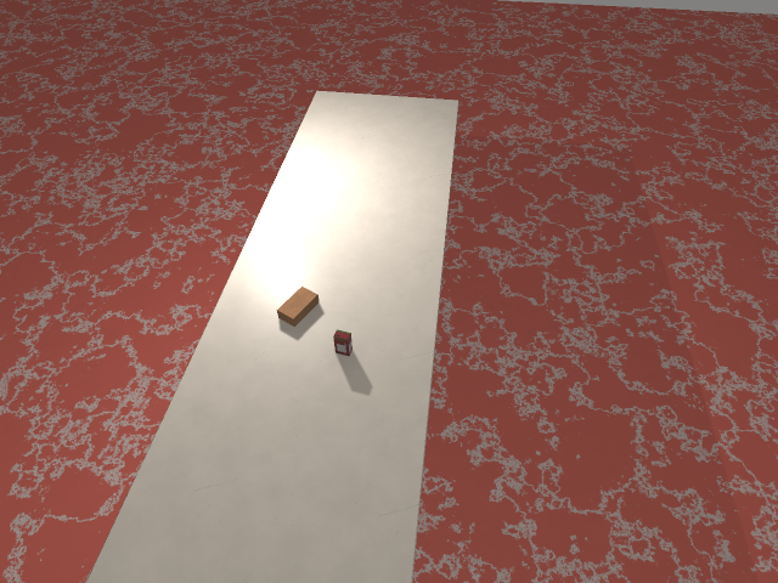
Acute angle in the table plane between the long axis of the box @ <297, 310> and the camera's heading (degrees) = 34°
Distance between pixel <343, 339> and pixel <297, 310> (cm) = 15 cm
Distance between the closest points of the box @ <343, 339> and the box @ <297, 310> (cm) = 11 cm
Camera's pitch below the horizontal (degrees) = 48°
